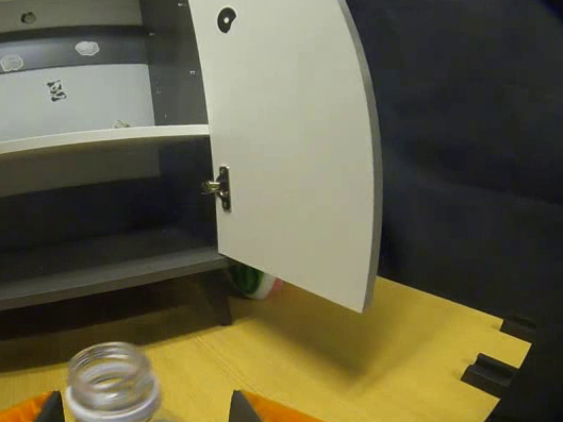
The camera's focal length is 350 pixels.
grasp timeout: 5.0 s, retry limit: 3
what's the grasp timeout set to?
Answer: 5.0 s
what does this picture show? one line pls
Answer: A gripper-mounted camera view of an open cabinet with a pale door, with a clear round-necked container in the foreground.
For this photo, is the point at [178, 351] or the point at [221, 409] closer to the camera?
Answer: the point at [221, 409]
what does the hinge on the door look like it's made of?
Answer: Metal
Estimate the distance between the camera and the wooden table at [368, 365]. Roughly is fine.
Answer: 41 cm
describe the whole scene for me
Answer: A small dark grey cabinet with a pale door swung open stands on a yellowish wood-look surface, with a dark backdrop to the right. A clear, round-necked container sits at the bottom of the view between orange and black gripper parts. Something green and white is partly visible behind the cabinet door.
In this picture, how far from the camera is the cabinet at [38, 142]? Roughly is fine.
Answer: 30 cm
